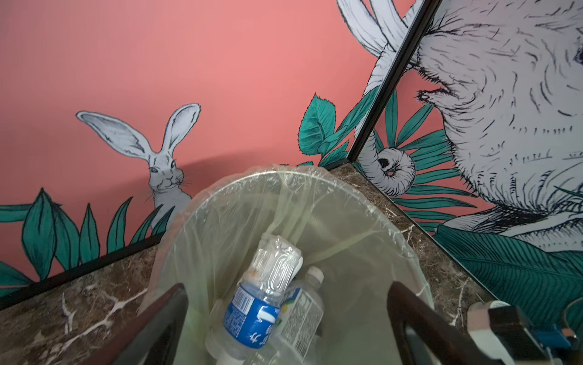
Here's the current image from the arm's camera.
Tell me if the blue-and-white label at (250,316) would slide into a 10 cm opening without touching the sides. yes
